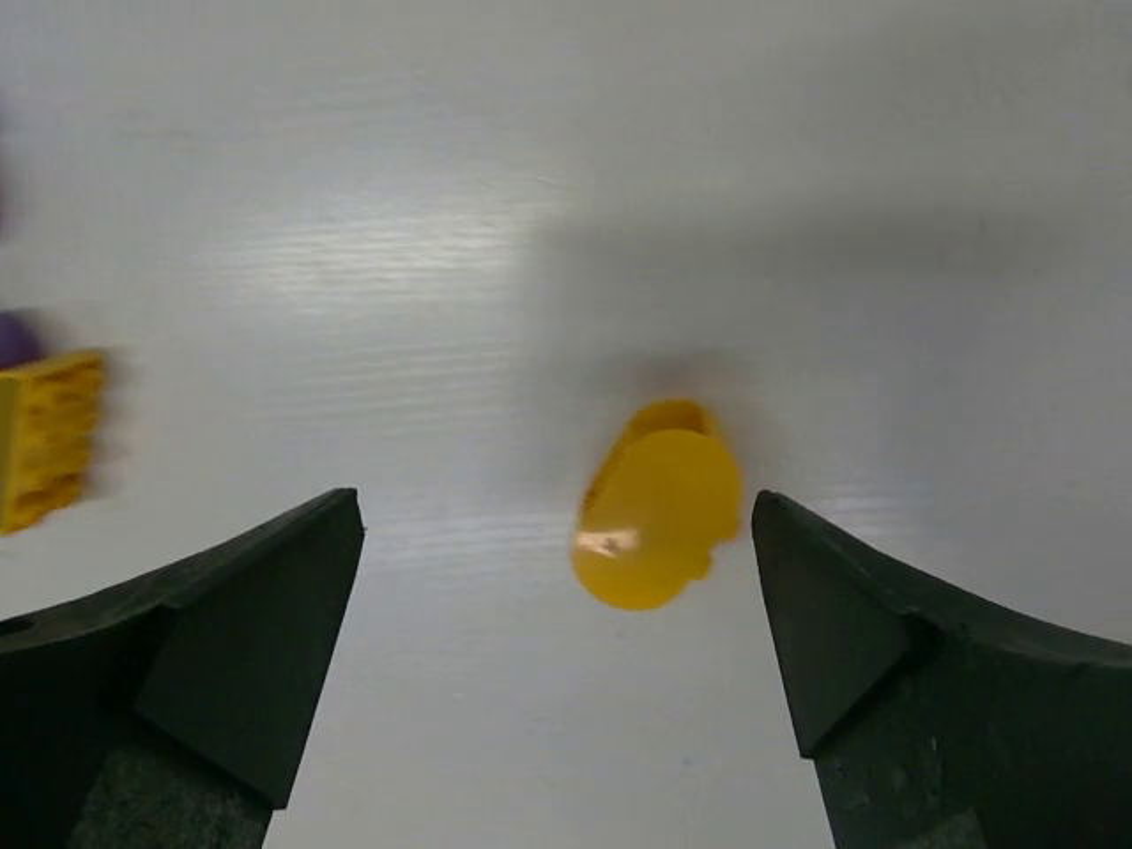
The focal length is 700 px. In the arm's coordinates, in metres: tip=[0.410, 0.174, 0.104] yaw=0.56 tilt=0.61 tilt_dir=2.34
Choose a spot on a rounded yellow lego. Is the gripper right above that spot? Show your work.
Rounded yellow lego: pixel (662, 499)
Going straight down, the gripper lands at: (601, 406)
Offset right in the picture ~ 0.022 m
Offset up in the picture ~ -0.019 m
Picture right, in the arm's axes = (cos(yaw), sin(yaw)) = (cos(0.56), sin(0.56)) = (0.847, 0.531)
Picture up, in the arm's axes = (-sin(yaw), cos(yaw)) = (-0.531, 0.847)
Move = offset right * picture right + offset up * picture up = 0.022 * (0.847, 0.531) + (-0.019) * (-0.531, 0.847) = (0.029, -0.004) m
Goal = tip + move = (0.410, 0.174) + (0.029, -0.004) = (0.439, 0.170) m
Distance to move = sqrt(0.029**2 + (-0.004)**2) = 0.029 m
Lined up (within 0.02 m)? 0.029 >= 0.02, so no
